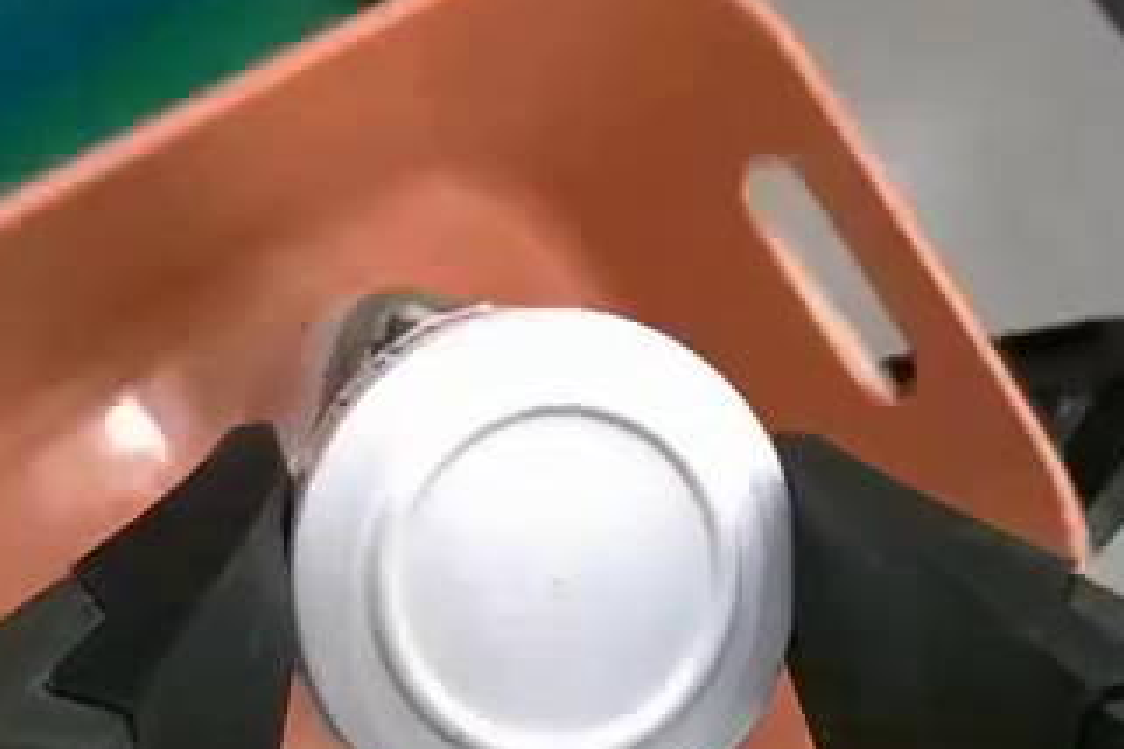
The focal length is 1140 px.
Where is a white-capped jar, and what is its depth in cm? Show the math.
Position in the image: (540, 551)
Opposite edges: (294, 560), (790, 589)
Size in the image = sqrt((790 - 294)**2 + (589 - 560)**2) = 497 px
Real size ~ 4.1 cm
Depth = focal length * real size / size in the image = 1140 * 4.1 / 497 = 9.4 cm
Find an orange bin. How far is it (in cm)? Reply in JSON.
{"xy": [765, 106], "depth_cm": 19.3}
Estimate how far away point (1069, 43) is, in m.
1.48
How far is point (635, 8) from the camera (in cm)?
19.3
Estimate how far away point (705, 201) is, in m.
0.21
